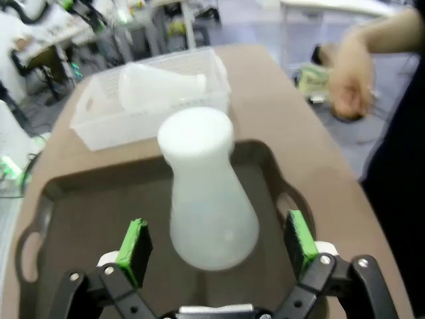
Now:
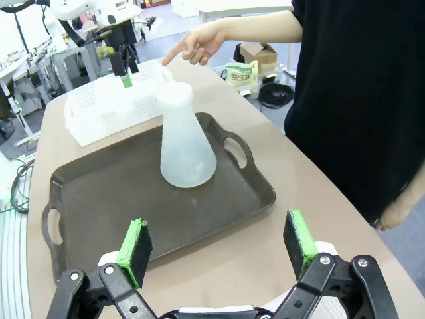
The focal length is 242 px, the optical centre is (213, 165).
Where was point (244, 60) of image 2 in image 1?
[321, 64]
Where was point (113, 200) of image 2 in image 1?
[103, 248]
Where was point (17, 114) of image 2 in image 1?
[70, 79]
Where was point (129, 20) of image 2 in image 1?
out of view
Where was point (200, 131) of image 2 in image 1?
[239, 200]
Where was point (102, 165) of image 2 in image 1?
[105, 188]
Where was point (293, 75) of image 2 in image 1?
[371, 90]
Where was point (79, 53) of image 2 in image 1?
[146, 27]
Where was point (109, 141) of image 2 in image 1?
[125, 152]
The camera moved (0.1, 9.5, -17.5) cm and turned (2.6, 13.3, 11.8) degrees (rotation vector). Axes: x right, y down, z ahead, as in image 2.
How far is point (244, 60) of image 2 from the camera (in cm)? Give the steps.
In image 1: (321, 64)
Lens distortion: too large to triangulate
Depth ~ 227.6 cm
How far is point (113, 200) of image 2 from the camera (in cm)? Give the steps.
In image 1: (103, 248)
Lens distortion: too large to triangulate
Depth ~ 42.1 cm
